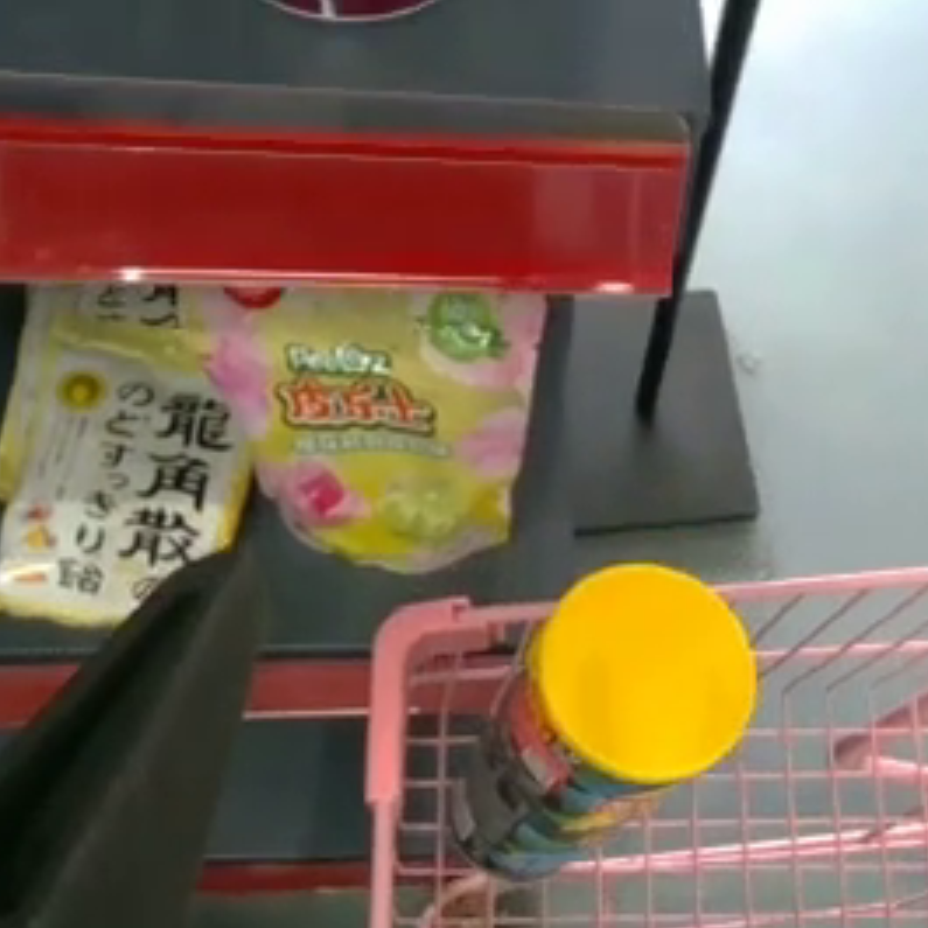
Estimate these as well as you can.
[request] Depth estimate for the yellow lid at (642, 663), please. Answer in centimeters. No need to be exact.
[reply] 34
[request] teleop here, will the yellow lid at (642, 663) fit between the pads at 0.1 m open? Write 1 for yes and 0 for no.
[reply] 1
